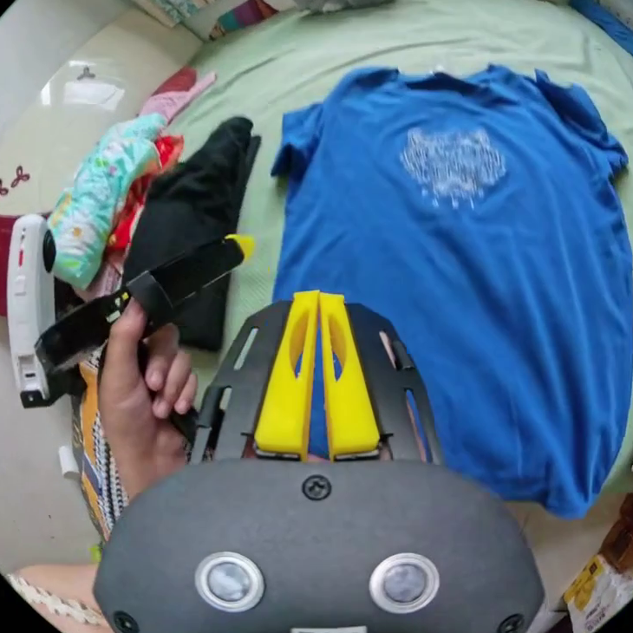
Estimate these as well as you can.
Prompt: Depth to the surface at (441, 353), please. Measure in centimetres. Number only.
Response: 21.1

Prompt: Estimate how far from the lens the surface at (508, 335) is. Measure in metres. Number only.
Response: 0.184

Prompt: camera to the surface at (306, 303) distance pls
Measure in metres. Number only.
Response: 0.108

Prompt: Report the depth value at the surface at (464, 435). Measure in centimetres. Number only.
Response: 19.0

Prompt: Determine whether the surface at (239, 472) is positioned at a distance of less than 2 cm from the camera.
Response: nope

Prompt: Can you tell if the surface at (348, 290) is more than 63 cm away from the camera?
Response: nope

